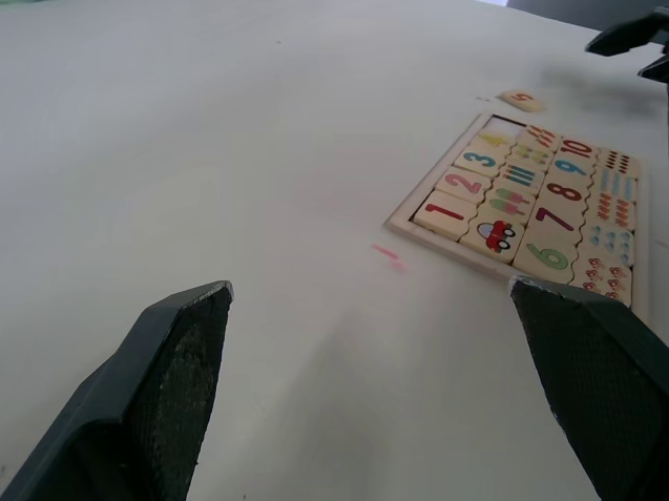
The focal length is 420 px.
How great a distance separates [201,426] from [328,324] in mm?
96

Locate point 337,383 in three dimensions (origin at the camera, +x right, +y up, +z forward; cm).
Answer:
(0.1, -4.9, 15.3)

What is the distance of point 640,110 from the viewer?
0.41 m

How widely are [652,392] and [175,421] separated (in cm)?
7.3

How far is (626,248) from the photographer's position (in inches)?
8.99

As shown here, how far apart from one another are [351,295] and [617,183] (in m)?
0.22

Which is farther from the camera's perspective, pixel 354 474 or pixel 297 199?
pixel 297 199

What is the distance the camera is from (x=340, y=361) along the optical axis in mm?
160

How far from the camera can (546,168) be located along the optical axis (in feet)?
0.94

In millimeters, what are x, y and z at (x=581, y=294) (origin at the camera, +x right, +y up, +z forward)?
(49, -9, 81)

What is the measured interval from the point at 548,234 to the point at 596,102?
0.876ft

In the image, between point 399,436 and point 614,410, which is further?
point 399,436

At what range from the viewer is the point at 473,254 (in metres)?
0.21

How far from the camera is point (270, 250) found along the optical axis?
0.20 meters

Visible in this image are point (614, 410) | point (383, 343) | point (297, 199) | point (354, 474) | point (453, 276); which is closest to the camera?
point (614, 410)

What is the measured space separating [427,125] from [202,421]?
0.29 m

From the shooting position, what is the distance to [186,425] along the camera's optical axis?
7.2 cm

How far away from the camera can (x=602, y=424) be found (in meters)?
0.07

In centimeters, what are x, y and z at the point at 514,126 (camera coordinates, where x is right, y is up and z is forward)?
(14.7, 10.1, 33.8)

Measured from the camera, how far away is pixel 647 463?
6.1 centimetres

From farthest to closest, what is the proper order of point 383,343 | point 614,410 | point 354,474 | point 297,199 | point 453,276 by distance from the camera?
point 297,199 > point 453,276 > point 383,343 > point 354,474 > point 614,410

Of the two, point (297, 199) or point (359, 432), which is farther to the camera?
point (297, 199)

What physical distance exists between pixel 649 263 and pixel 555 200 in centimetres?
6.1
